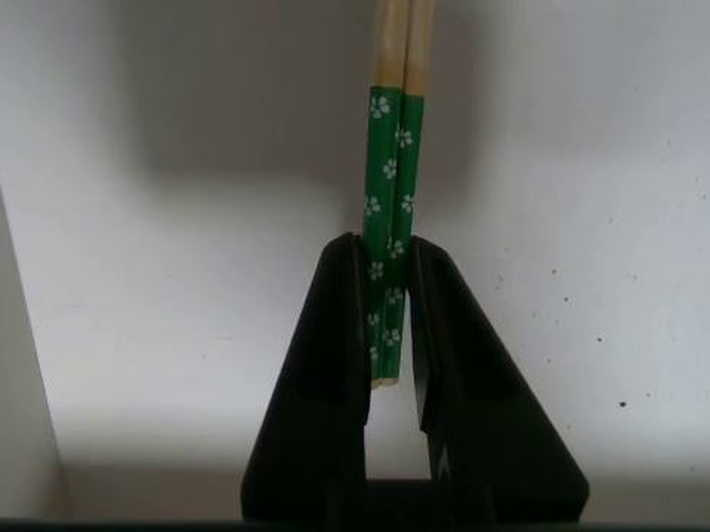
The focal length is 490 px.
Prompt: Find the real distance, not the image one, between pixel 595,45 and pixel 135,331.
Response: about 165mm

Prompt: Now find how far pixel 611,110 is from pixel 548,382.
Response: about 96mm

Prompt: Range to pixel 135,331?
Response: about 163mm

